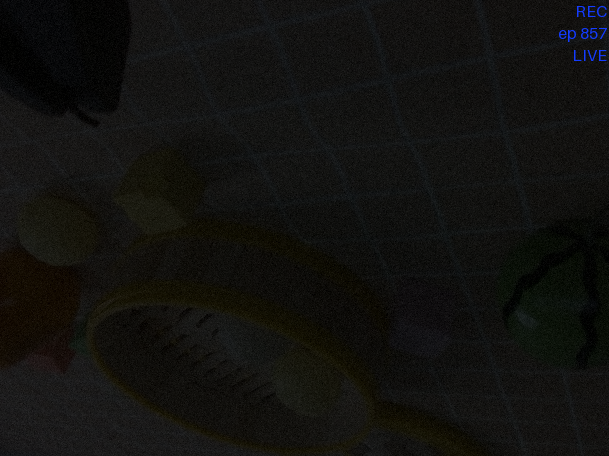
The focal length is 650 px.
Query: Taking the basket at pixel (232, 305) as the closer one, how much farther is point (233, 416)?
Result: From the viewpoint, point (233, 416) is farther than the basket at pixel (232, 305) by approximately 17.5 centimetres.
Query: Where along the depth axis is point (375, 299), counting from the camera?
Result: Point (375, 299) lies at roughly 45.6 centimetres from the camera.
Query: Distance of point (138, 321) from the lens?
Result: Looking through the camera, point (138, 321) is about 50.9 centimetres away.
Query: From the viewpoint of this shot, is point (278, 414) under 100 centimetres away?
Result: Yes.
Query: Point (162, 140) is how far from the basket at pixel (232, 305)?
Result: Straight-line distance, the basket at pixel (232, 305) to point (162, 140): 10.8 centimetres.
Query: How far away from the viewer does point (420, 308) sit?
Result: The camera sees point (420, 308) at a depth of 41.8 centimetres.
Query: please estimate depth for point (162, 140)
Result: Measured from the camera, point (162, 140) is 39.4 centimetres away.
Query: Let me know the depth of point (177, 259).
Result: The camera is separated from point (177, 259) by 42.4 centimetres.
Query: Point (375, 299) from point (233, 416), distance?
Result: The 3D distance between point (375, 299) and point (233, 416) comes to 19.6 centimetres.
